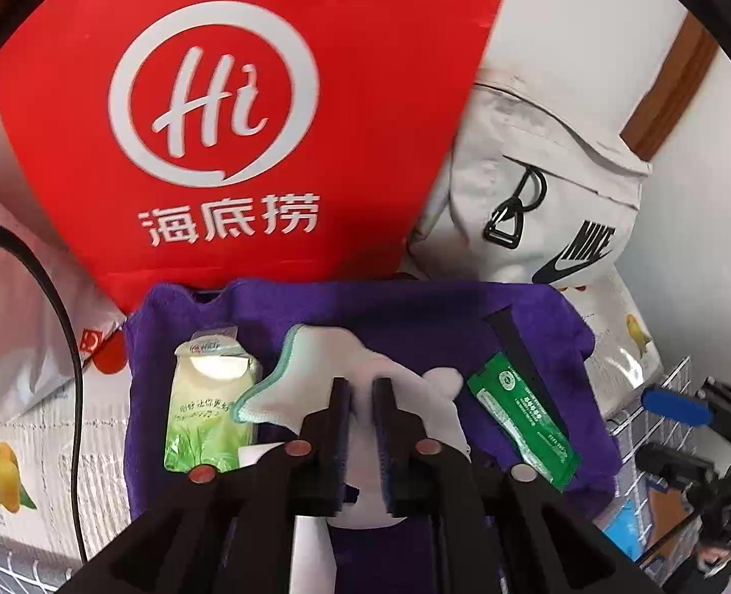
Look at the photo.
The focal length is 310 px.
Prompt: Estimate depth: point (x=427, y=325).
Response: 9in

Prompt: Estimate depth: point (x=606, y=341).
Response: 11in

Prompt: Estimate depth: point (x=307, y=237).
Response: 7in

Prompt: Estimate depth: point (x=170, y=199).
Response: 5in

Prompt: Estimate depth: point (x=299, y=443).
Response: 3in

Prompt: Estimate depth: point (x=261, y=125).
Response: 4in

Prompt: Report the depth value at point (x=466, y=244).
Response: 9in

